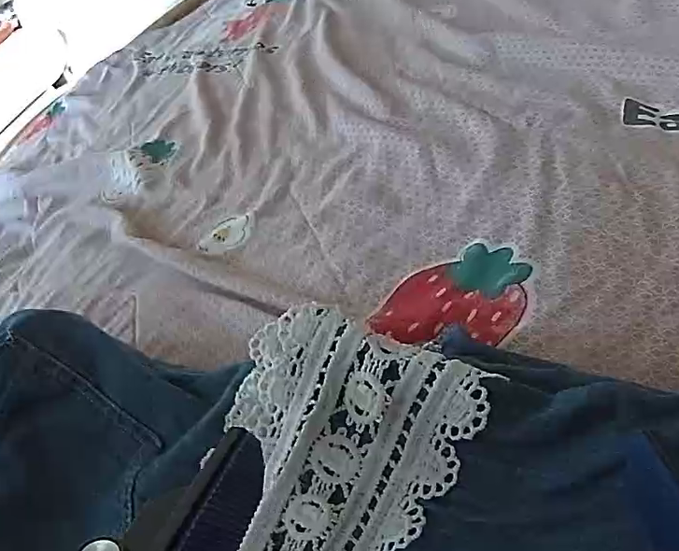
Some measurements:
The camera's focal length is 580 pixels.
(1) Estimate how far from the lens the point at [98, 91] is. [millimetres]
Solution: Approx. 617 millimetres
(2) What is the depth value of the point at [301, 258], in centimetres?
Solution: Approx. 28.0 centimetres
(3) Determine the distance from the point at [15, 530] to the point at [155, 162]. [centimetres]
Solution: Approx. 29.2 centimetres
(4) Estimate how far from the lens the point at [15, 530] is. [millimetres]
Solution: Approx. 199 millimetres
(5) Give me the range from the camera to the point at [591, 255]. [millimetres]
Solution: Approx. 208 millimetres
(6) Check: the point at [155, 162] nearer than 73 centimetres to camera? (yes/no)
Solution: Yes
